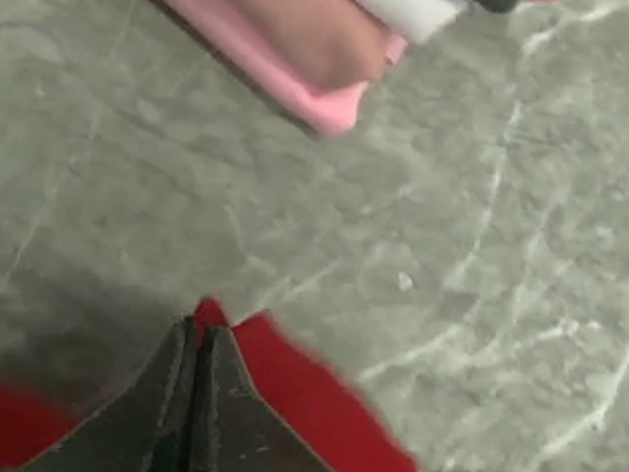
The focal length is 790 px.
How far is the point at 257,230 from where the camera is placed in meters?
0.283

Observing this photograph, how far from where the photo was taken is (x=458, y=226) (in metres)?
0.335

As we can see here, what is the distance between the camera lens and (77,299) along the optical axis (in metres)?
0.249

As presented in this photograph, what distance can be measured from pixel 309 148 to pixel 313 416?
101mm

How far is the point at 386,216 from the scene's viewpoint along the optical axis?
0.314m

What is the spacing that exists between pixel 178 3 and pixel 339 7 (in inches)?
2.01

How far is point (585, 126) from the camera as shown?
0.370m

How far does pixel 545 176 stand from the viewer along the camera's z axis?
0.360 meters

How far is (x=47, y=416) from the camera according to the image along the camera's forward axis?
0.247m

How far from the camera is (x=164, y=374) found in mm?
112

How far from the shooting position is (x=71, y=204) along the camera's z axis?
0.803 feet

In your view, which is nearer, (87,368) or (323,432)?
(87,368)

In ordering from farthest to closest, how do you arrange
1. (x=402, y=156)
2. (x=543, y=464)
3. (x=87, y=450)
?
(x=543, y=464) → (x=402, y=156) → (x=87, y=450)

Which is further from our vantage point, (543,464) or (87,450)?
(543,464)

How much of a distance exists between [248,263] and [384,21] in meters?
0.096

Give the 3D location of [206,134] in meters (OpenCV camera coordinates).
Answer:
(-0.037, -0.035, 0.268)

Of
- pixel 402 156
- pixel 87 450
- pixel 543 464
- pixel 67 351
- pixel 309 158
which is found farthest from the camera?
pixel 543 464

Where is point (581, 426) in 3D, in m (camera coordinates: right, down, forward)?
(0.128, 0.092, 0.392)

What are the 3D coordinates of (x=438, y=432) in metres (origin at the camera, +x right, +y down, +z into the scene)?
(0.052, 0.084, 0.341)

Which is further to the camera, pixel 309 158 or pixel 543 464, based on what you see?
pixel 543 464

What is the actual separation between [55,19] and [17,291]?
0.085m

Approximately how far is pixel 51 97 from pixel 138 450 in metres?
0.179

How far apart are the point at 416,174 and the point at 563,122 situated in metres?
0.086
